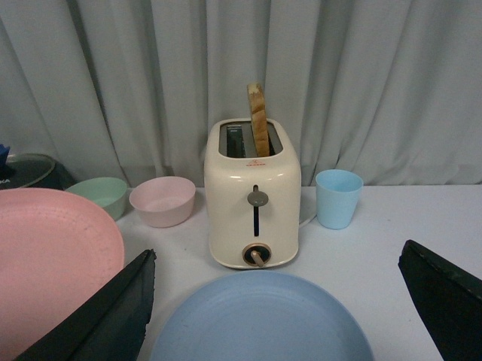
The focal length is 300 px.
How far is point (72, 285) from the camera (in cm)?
32.8
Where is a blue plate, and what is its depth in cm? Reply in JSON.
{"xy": [260, 319], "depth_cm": 35.1}
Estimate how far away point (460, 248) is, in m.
0.45
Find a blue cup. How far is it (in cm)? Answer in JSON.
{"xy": [338, 197], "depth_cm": 45.2}
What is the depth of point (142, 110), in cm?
49.6
